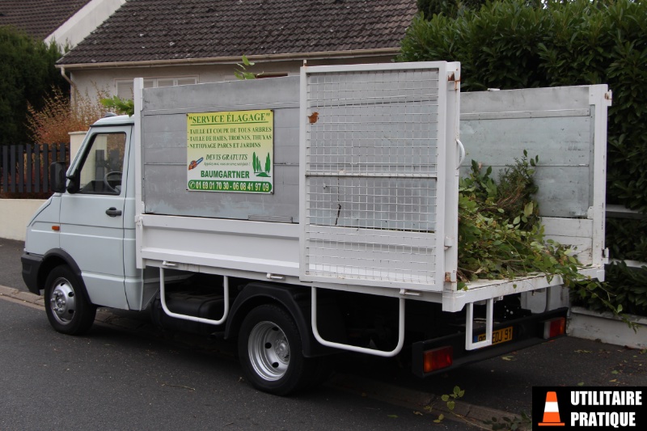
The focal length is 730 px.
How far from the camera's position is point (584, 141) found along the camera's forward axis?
613cm

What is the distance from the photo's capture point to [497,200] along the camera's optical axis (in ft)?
20.9

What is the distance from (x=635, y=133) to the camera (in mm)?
7094

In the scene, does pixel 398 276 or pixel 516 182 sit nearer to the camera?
pixel 398 276

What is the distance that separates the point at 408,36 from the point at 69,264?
4649mm

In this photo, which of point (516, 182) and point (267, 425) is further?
point (516, 182)

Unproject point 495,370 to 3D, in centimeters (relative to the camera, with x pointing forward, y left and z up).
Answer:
(679, -159, -144)

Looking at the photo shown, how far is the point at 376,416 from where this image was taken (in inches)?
222

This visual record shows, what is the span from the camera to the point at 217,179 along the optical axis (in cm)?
628

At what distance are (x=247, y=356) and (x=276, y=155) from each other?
1687mm

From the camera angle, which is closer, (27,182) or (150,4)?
(27,182)

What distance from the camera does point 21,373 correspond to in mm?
6594

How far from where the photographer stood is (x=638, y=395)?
225 inches

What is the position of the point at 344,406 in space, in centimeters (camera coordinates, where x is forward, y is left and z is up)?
(585, -16, -152)

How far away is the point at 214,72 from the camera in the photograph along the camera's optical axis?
1678cm

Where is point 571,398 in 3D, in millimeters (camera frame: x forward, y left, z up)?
(5445, -1837, -1355)

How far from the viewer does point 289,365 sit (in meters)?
5.77

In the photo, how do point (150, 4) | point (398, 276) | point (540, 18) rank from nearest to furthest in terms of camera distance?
1. point (398, 276)
2. point (540, 18)
3. point (150, 4)

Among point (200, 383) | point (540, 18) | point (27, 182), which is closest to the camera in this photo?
point (200, 383)

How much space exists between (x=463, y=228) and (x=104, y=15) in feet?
56.2

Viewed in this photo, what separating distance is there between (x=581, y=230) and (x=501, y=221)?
2.17 ft

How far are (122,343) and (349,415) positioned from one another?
3.17 meters

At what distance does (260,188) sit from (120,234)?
188 centimetres
